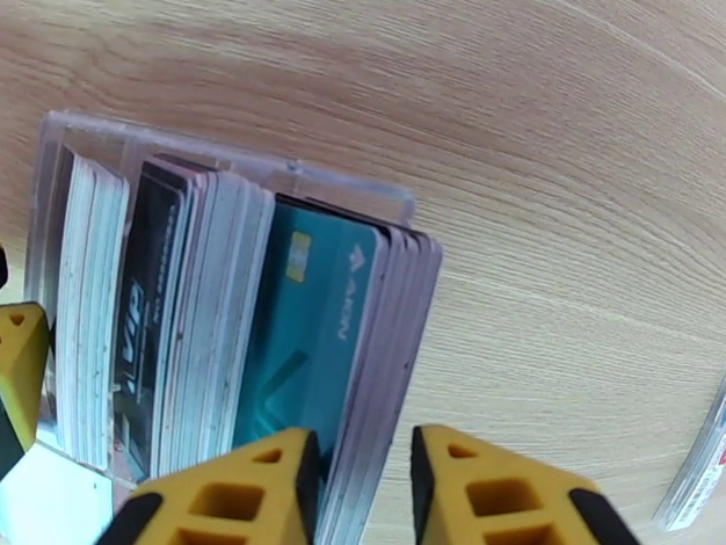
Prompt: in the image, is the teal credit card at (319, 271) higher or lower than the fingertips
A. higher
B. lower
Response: A

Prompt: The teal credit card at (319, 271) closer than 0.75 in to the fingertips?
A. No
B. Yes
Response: A

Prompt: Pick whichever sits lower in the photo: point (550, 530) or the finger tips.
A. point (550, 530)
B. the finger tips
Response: A

